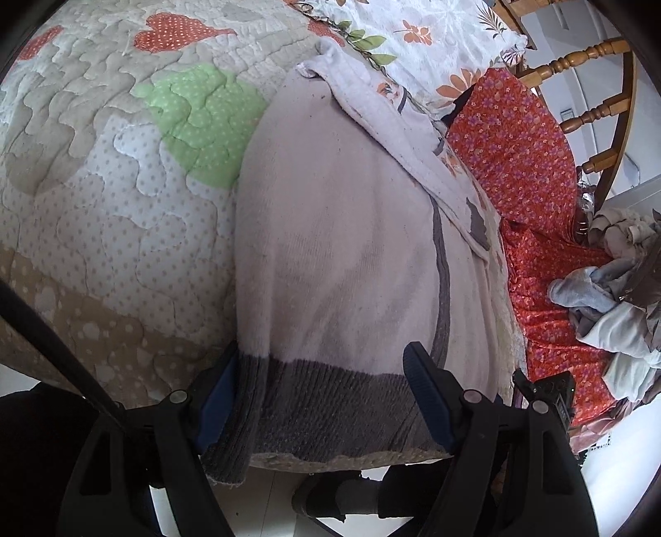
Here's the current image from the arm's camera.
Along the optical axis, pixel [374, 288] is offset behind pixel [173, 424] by 108 millimetres.
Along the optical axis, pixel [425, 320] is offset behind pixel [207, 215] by 90 millimetres.
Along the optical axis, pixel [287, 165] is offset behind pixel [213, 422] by 63 millimetres.
